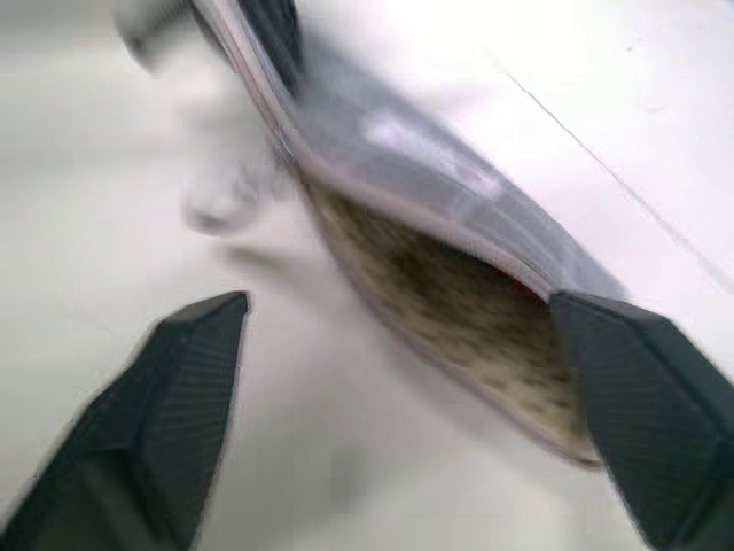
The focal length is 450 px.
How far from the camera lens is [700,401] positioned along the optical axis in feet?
0.197

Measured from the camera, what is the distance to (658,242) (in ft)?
0.934

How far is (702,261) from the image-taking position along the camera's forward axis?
0.934 feet

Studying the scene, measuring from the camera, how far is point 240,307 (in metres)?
0.098

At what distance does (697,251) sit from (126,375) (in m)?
0.338

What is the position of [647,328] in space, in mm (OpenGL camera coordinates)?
(46, -9, -72)

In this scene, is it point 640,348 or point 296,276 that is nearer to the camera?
point 640,348

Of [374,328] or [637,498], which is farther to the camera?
[374,328]

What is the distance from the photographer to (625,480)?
0.074m

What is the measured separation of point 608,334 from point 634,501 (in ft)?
0.088

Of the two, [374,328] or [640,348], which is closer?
[640,348]

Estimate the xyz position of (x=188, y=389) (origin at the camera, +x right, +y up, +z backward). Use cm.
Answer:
(-2.6, -1.8, -6.9)

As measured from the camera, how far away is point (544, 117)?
0.331 metres

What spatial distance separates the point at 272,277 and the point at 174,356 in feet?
0.435

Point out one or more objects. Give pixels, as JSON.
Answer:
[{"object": "red marker", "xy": [518, 280]}]

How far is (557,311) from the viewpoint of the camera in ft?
0.331

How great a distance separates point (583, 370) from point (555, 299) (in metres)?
0.019

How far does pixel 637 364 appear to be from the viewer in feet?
0.232
